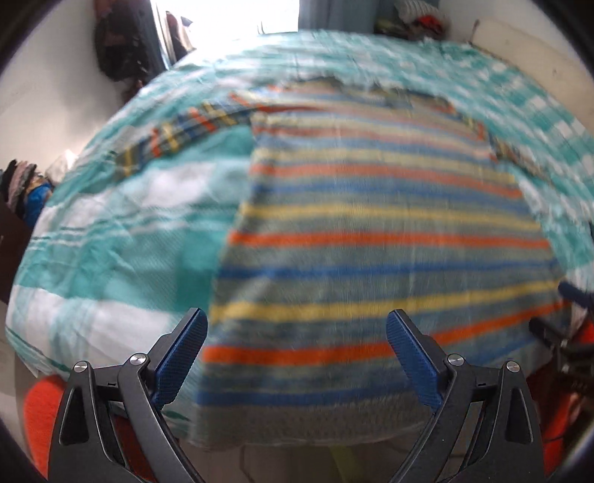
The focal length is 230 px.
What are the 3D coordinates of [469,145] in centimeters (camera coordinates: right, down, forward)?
(27.5, -15.4, 27.0)

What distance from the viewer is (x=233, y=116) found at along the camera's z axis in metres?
0.302

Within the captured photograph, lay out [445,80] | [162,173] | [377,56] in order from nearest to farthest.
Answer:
1. [162,173]
2. [445,80]
3. [377,56]

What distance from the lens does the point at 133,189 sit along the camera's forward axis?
0.229 m

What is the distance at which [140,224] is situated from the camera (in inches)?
7.50

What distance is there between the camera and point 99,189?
24.8cm

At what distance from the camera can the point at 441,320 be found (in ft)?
0.434

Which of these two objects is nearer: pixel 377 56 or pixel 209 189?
pixel 209 189

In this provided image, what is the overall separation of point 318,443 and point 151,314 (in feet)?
0.470

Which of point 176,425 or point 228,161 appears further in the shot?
point 228,161

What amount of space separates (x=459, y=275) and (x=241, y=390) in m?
0.178

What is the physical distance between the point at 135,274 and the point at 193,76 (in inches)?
24.28

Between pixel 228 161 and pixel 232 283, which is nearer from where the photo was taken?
pixel 232 283

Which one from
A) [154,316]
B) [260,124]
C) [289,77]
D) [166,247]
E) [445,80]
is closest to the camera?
[154,316]

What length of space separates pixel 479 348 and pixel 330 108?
0.353 m

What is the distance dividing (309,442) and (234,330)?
0.286 feet

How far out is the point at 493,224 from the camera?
0.178 meters

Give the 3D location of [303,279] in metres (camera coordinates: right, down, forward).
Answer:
(0.005, 0.025, 0.153)

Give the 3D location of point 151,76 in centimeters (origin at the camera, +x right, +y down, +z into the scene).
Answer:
(-147.1, -169.5, 154.6)

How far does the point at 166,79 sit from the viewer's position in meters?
0.530

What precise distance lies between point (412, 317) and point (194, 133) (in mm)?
344

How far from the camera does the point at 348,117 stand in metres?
0.294

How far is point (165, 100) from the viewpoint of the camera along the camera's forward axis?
39.1 centimetres
